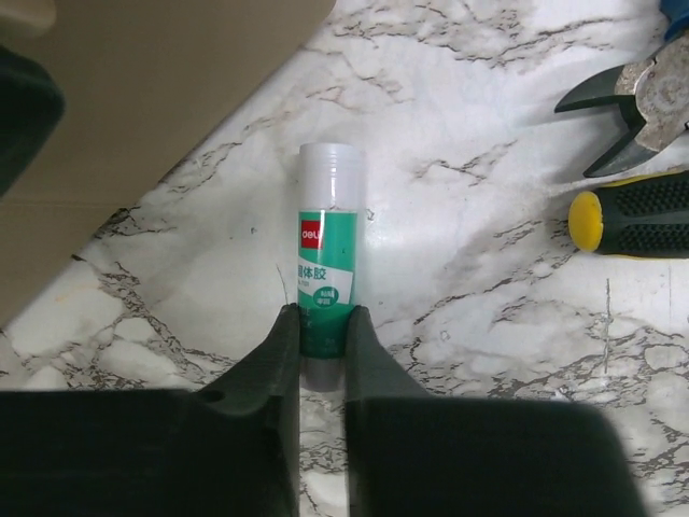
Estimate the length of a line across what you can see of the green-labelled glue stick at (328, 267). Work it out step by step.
True size ≈ 1.9 cm
Endpoints: (297, 267), (355, 267)
Size in the image = 355 - 297 = 58 px
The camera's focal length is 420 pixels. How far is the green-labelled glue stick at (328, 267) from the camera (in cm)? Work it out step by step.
Distance from the camera = focal length * true size / size in the image = 420 * 1.9 / 58 = 13.8 cm
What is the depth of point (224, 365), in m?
0.166
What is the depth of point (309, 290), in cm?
13.5
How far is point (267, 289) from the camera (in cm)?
15.9
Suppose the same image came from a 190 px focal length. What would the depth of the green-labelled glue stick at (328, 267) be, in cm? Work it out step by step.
Distance from the camera = focal length * true size / size in the image = 190 * 1.9 / 58 = 6.2 cm
